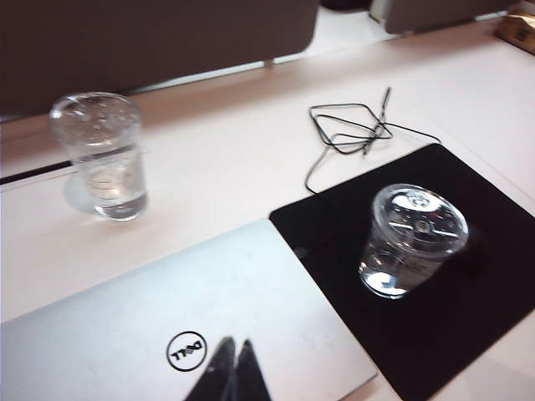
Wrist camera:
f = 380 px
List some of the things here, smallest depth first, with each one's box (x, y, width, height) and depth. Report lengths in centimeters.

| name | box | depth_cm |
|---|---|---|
| clear plastic cup | [359, 184, 109, 115] | 38.6 |
| silver Dell laptop | [1, 220, 375, 181] | 39.8 |
| clear plastic cup | [49, 92, 98, 129] | 40.4 |
| black mouse pad | [269, 145, 266, 256] | 43.4 |
| thin black cable | [0, 160, 72, 25] | 55.2 |
| dark desk divider panel | [0, 0, 318, 116] | 55.5 |
| thin black cable | [304, 87, 137, 108] | 65.8 |

